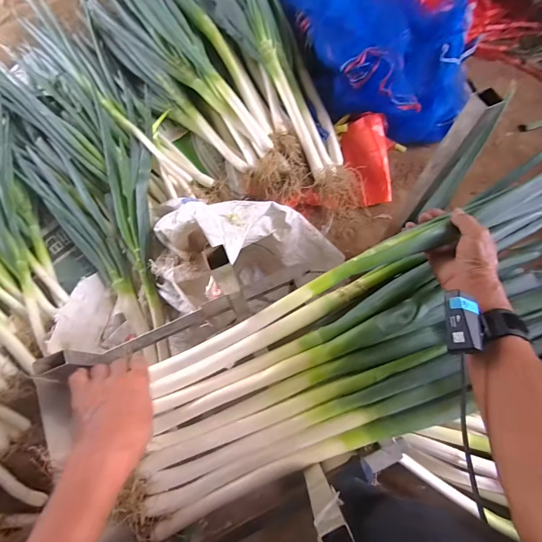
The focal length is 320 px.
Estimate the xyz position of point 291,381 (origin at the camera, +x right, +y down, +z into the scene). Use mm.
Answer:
(32, 174, 500)

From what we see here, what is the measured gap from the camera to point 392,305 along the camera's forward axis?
1.642 ft

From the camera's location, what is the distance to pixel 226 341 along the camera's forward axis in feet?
1.57

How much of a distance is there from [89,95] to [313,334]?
86.6 cm

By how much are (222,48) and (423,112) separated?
0.58 m

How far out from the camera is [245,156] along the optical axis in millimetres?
843

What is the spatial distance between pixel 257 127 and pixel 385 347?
639 mm

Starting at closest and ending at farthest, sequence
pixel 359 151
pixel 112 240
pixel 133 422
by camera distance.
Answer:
pixel 133 422
pixel 112 240
pixel 359 151

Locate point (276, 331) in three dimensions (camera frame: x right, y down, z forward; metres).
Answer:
(0.010, 0.103, 0.543)

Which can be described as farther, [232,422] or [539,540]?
[232,422]

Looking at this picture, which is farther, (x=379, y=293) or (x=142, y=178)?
(x=142, y=178)

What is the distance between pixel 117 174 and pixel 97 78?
1.177 ft

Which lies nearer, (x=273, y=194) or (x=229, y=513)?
(x=229, y=513)

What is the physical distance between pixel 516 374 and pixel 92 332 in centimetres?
77.7

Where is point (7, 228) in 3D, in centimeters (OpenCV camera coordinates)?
(-65.8, -10.6, 79.5)

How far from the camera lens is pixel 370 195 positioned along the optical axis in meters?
0.84

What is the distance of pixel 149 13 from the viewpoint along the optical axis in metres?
0.88

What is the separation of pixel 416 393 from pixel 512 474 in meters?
0.17

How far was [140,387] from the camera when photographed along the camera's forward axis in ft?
1.22

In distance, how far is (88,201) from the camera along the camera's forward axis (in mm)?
818

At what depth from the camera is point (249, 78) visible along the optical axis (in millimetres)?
875

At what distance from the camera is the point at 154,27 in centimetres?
87.9

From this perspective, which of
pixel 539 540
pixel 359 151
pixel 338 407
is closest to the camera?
pixel 539 540
